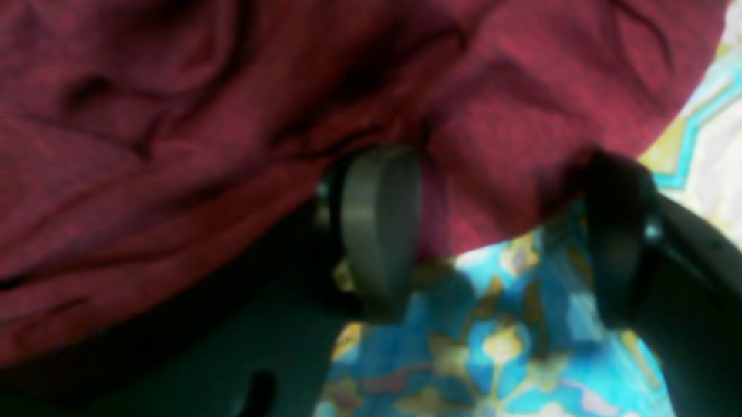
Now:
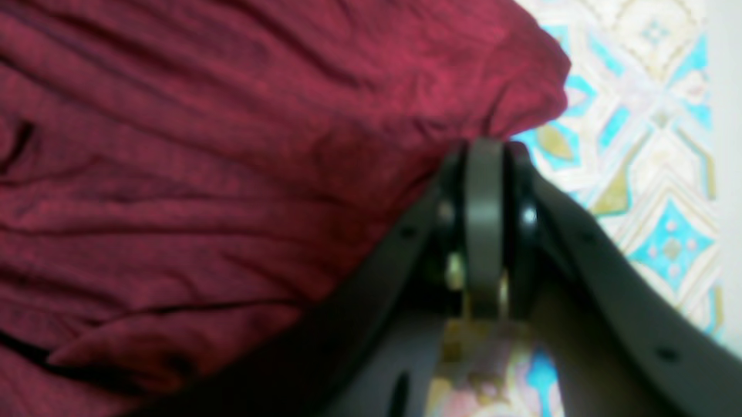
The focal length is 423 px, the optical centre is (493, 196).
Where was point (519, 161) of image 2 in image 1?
on the gripper
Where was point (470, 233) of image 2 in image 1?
moved
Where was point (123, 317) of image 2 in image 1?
out of view
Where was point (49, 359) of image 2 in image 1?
out of view
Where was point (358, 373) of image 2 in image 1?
on the gripper
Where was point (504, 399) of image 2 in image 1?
out of view
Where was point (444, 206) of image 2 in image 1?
on the gripper
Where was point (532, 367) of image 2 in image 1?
out of view
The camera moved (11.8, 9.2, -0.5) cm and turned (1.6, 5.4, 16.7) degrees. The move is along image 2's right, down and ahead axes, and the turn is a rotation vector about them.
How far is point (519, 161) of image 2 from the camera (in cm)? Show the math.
Same point in image 1: it moves with the camera, so can't triangulate
Depth by eye ~ 9.9 cm
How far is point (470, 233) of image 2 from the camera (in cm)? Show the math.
Same point in image 1: it moved, so can't triangulate
Depth by eye ~ 9.2 cm
